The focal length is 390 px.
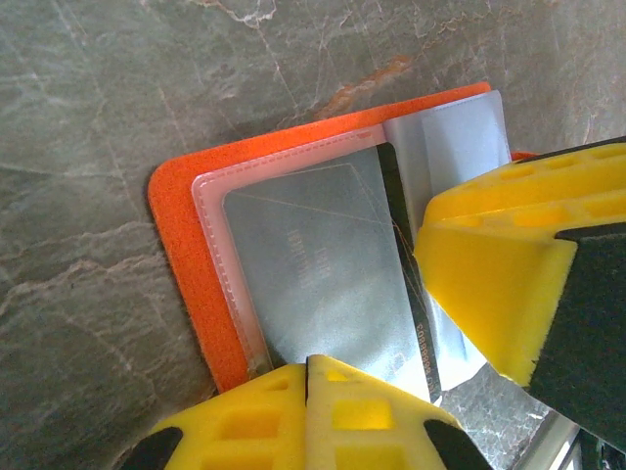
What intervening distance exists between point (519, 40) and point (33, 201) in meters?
0.222

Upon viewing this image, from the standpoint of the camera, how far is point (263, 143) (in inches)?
3.58

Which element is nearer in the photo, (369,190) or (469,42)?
(369,190)

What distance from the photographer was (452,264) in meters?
0.095

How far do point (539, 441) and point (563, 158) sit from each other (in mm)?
180

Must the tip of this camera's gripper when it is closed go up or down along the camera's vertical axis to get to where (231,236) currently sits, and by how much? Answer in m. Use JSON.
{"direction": "up", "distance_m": 0.035}

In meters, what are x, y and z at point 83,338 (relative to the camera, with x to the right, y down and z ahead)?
(-0.041, 0.019, 0.070)

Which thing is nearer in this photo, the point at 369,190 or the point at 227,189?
the point at 227,189

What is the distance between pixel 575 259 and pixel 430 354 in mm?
69

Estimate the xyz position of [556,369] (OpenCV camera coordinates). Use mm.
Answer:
(51, 27, 78)

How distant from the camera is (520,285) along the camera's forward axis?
0.254ft

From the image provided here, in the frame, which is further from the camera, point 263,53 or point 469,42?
point 469,42

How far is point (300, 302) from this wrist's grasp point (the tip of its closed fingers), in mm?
19

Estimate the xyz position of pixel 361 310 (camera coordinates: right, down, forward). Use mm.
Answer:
(15, 21, 108)

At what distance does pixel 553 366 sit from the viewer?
3.08 inches

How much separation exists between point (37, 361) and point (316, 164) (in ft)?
0.235

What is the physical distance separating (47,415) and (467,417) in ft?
0.505

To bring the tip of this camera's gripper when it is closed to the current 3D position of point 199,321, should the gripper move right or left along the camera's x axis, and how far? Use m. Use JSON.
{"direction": "left", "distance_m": 0.025}

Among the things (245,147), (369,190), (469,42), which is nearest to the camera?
(245,147)

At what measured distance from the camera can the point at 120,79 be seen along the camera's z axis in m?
0.073

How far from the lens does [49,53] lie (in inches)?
2.60

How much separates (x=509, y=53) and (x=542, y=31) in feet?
0.164

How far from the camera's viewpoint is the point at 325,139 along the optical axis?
4.03 inches

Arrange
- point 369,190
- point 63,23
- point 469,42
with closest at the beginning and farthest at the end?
point 63,23
point 369,190
point 469,42

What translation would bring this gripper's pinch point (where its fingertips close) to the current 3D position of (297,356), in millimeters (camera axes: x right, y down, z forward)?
(-4, -5, 2)

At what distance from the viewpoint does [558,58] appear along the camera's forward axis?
231 millimetres

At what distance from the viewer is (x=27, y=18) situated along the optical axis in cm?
6.4
